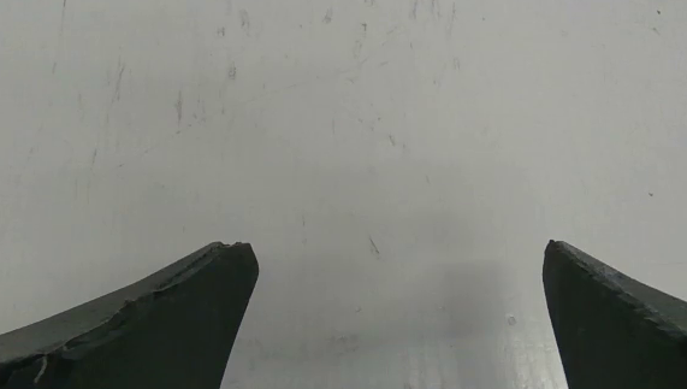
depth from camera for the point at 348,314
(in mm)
195 millimetres.
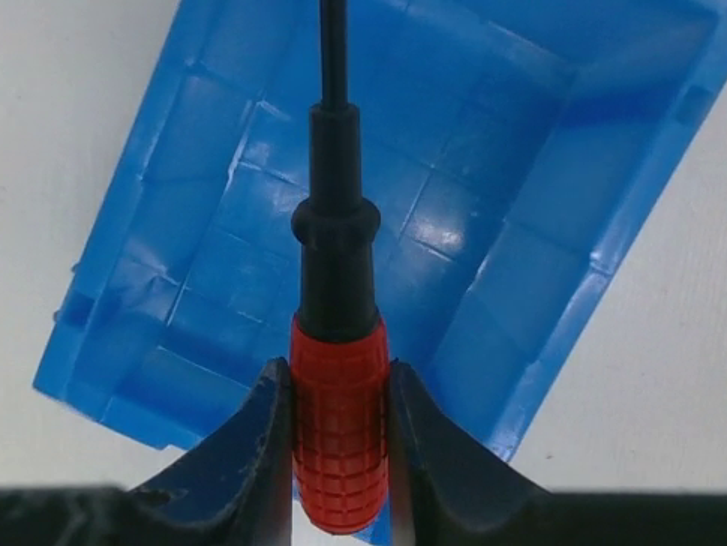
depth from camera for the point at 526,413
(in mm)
208 millimetres.
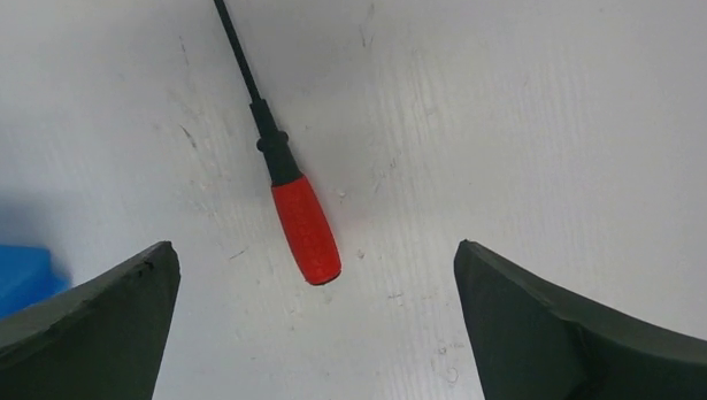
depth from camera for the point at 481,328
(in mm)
127 millimetres.
